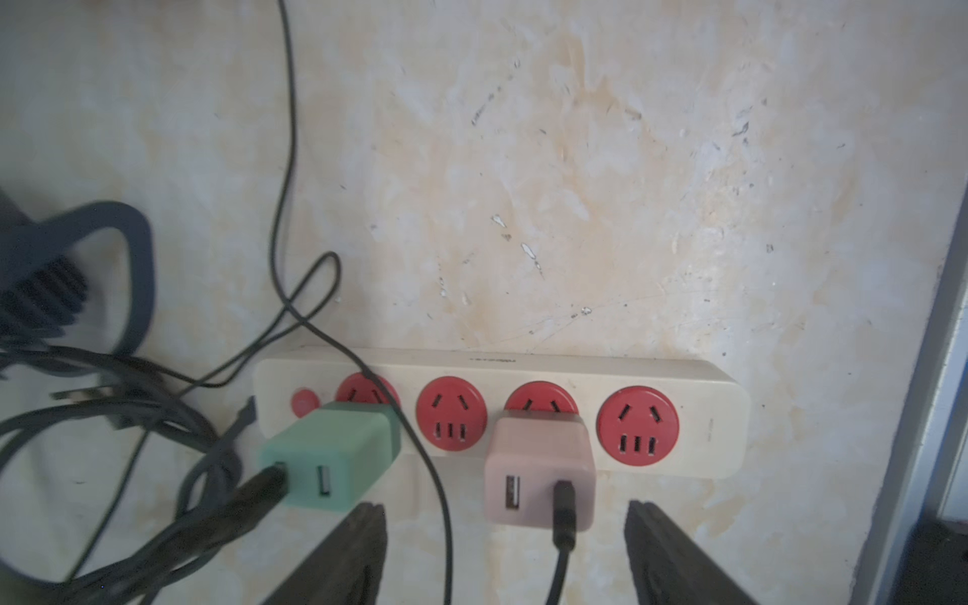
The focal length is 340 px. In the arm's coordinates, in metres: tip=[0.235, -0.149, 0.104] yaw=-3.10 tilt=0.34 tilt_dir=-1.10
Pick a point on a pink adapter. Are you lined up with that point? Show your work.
Pink adapter: at (539, 450)
Where the gripper would land: (505, 458)
Gap right in the picture: about 0.012 m
Gap up in the picture: about 0.001 m
Picture right, in the arm's axes = (cos(yaw), sin(yaw)) = (cos(-3.10), sin(-3.10)) = (-0.999, -0.042)
Picture up, in the arm's axes = (-sin(yaw), cos(yaw)) = (0.042, -0.999)
Move = gap right * picture right + gap up * picture up = 0.012 * (-0.999, -0.042) + 0.001 * (0.042, -0.999) = (-0.012, -0.002) m
Target = tip + move = (0.235, -0.149) + (-0.012, -0.002) = (0.223, -0.151) m
Length of the move = sqrt((-0.012)^2 + (-0.002)^2) = 0.012 m
Lined up (within 0.02 m)? 0.012 < 0.02, so yes
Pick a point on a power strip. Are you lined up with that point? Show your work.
Power strip: at (300, 379)
Where the gripper would land: (505, 458)
Gap right in the picture: about -0.113 m
Gap up in the picture: about 0.010 m
Picture right, in the arm's axes = (cos(yaw), sin(yaw)) = (cos(-3.10), sin(-3.10)) = (-0.999, -0.042)
Picture up, in the arm's axes = (-sin(yaw), cos(yaw)) = (0.042, -0.999)
Move = gap right * picture right + gap up * picture up = -0.113 * (-0.999, -0.042) + 0.010 * (0.042, -0.999) = (0.113, -0.005) m
Target = tip + move = (0.235, -0.149) + (0.113, -0.005) = (0.348, -0.154) m
Length of the move = sqrt(0.113^2 + (-0.005)^2) = 0.113 m
Lined up (within 0.02 m)? 0.113 >= 0.02, so no
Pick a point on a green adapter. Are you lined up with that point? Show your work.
Green adapter: at (338, 448)
Where the gripper would land: (505, 458)
Gap right in the picture: about -0.063 m
Gap up in the picture: about 0.002 m
Picture right, in the arm's axes = (cos(yaw), sin(yaw)) = (cos(-3.10), sin(-3.10)) = (-0.999, -0.042)
Picture up, in the arm's axes = (-sin(yaw), cos(yaw)) = (0.042, -0.999)
Move = gap right * picture right + gap up * picture up = -0.063 * (-0.999, -0.042) + 0.002 * (0.042, -0.999) = (0.063, 0.001) m
Target = tip + move = (0.235, -0.149) + (0.063, 0.001) = (0.298, -0.148) m
Length of the move = sqrt(0.063^2 + 0.001^2) = 0.063 m
Lined up (within 0.02 m)? 0.063 >= 0.02, so no
